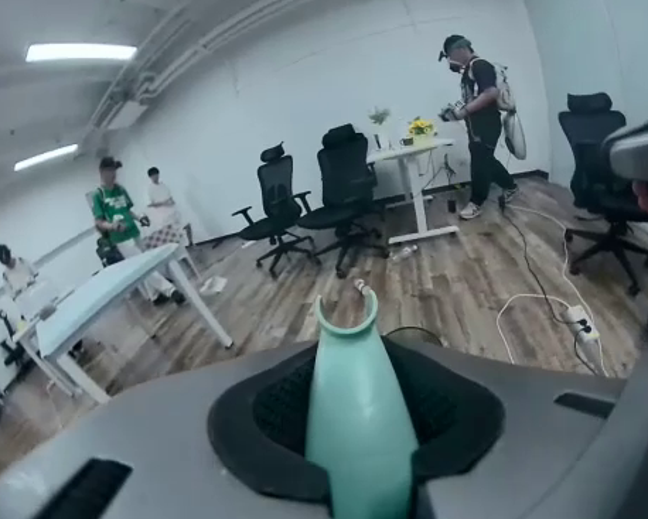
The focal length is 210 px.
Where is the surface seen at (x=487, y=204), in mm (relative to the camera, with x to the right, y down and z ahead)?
(1670, -540, 1758)

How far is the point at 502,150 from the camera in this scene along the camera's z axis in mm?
1893

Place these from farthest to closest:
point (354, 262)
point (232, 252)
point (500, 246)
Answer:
point (232, 252) → point (354, 262) → point (500, 246)

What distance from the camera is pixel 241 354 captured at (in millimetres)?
1274

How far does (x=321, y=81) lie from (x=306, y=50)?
18.82 inches

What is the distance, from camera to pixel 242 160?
292.3 centimetres

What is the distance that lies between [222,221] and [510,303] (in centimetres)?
398.9

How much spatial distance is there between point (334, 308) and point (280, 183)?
54.69 inches

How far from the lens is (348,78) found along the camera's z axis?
1995 millimetres

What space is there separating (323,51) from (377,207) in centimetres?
210.4

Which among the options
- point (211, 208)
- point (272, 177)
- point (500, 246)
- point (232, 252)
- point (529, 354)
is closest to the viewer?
point (529, 354)

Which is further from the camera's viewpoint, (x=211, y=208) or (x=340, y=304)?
(x=211, y=208)

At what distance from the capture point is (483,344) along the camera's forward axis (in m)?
0.767

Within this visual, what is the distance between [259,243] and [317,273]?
1.480m

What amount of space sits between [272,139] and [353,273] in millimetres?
2254

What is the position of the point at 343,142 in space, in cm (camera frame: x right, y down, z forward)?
(15.9, -108.8, 178.6)

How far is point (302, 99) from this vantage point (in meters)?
2.274

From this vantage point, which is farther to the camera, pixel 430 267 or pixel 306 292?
pixel 306 292

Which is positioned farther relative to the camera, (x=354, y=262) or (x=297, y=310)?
(x=354, y=262)

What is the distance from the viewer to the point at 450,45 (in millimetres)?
1036

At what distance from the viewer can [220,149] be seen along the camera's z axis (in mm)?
2920

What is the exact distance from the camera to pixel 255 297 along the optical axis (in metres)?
1.789

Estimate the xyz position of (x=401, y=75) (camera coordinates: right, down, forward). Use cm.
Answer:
(83.7, -210.9, 181.2)
